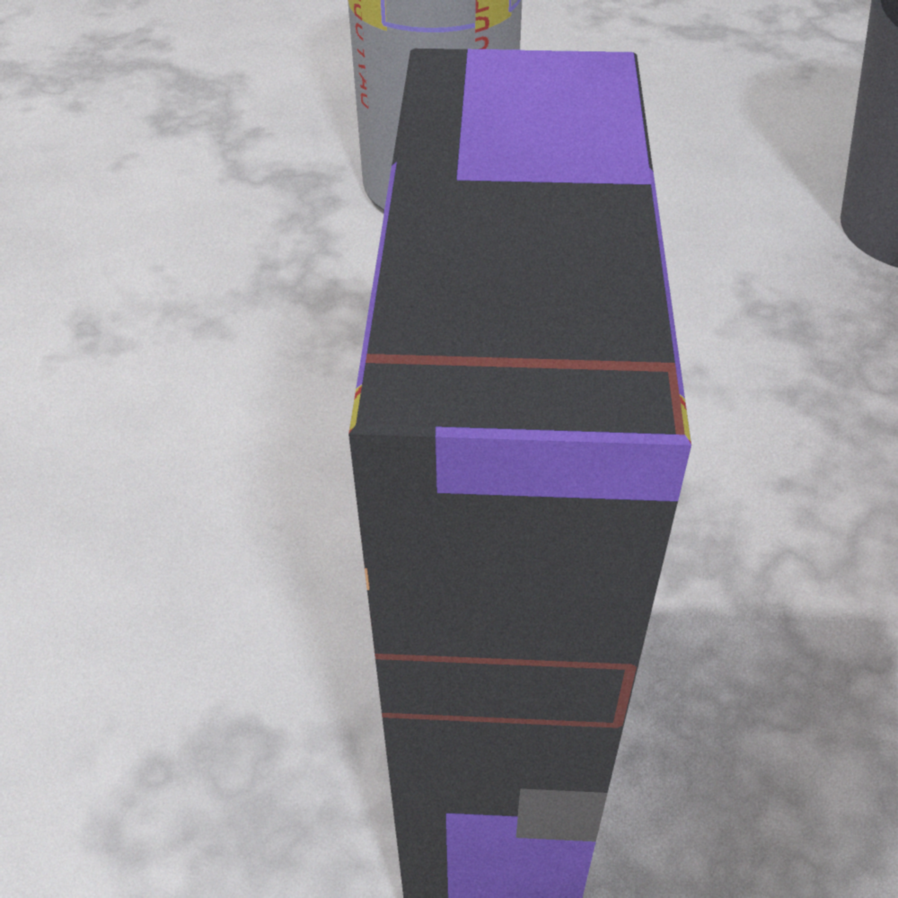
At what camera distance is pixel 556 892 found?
223 millimetres

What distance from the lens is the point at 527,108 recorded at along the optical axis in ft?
0.542

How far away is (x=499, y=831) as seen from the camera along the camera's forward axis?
201mm

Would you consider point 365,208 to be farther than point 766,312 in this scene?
Yes

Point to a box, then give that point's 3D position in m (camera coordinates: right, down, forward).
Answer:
(514, 459), at (0.008, 0.001, 0.121)

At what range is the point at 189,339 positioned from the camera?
392 mm

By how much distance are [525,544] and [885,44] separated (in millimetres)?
312

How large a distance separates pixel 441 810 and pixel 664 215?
0.312m

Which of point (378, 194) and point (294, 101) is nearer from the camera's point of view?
point (378, 194)

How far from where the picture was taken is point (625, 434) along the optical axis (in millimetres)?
118

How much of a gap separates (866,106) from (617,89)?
263 mm

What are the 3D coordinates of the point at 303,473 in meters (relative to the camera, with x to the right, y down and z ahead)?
(-0.048, 0.008, 0.346)

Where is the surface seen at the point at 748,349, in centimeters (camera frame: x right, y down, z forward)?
(11.1, -3.7, 38.5)

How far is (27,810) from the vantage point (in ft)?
0.885

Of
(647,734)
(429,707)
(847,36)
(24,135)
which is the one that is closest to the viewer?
(429,707)

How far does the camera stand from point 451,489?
0.412 feet

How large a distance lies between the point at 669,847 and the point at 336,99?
38.2cm

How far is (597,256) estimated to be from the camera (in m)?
0.140
